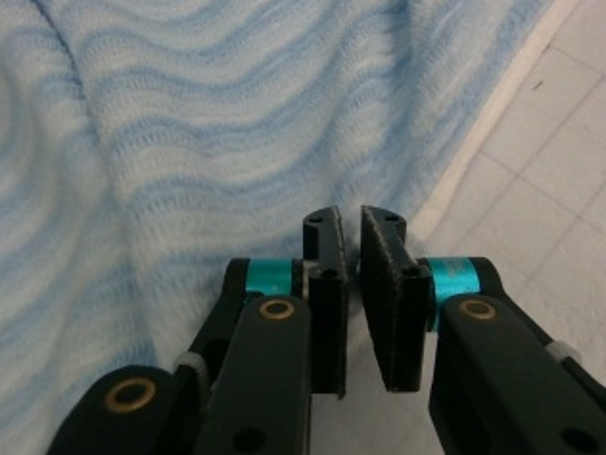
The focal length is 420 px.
1. What is the distance between the camera and the towel near (139, 143)?
about 10.9 cm
2. Check which of pixel (112, 179) and pixel (238, 287) is farther from the camera.
pixel (112, 179)
3. Distance from pixel (41, 436) to the towel near (139, 143)?
about 8.1 cm
4. what depth is pixel (597, 83) at
about 13.0 cm
